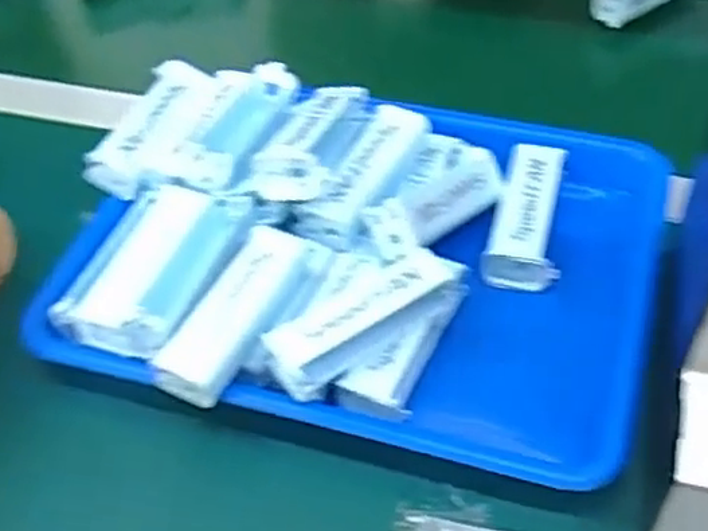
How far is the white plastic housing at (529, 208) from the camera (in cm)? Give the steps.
Edge pixels: (533, 144), (517, 290)
Physical span ≈ 9.0 cm
Apparent span = √((533 - 517)² + (290 - 144)²) = 147 px
Focal length ≈ 860 px
Depth = focal length · physical span / apparent span = 860 · 9.0 / 147 = 52.7 cm
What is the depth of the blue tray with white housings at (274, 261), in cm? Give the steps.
Edge pixels: (29, 301), (632, 431)
Physical span ≈ 35.6 cm
Apparent span = √((632 - 29)² + (431 - 301)²) = 617 px
Depth = focal length · physical span / apparent span = 860 · 35.6 / 617 = 49.6 cm
